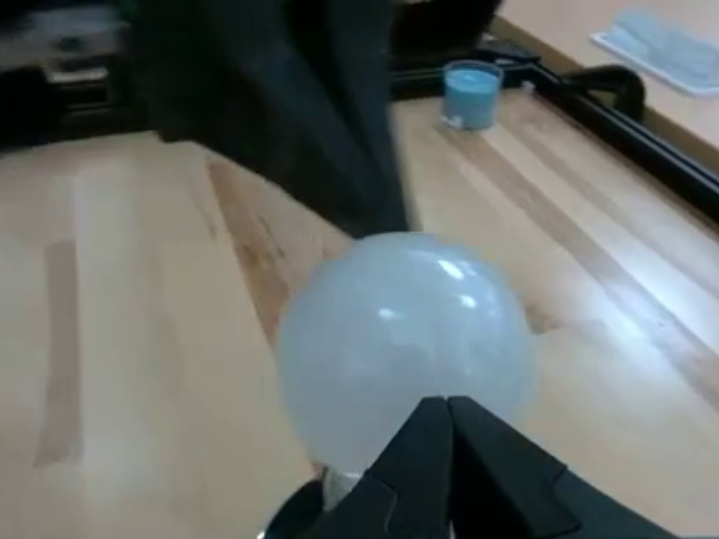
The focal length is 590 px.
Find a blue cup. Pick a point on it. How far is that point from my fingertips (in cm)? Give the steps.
Where the fingertips would meet: at (458, 421), depth: about 10.9 cm
Blue cup: at (471, 91), depth: about 49.5 cm
Forward = object depth - fingertip depth = 49.5 - 10.9 = 38.6 cm
Right of the fingertips: about 4.9 cm
Down from the fingertips: about -21.2 cm
Straight-line distance = sqrt(forward^2 + right^2 + down^2) = sqrt(38.6^2 + 4.9^2 + (-21.2)^2) = 44.3 cm
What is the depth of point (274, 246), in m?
0.373
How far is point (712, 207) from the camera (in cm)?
43.0
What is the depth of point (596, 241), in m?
0.400
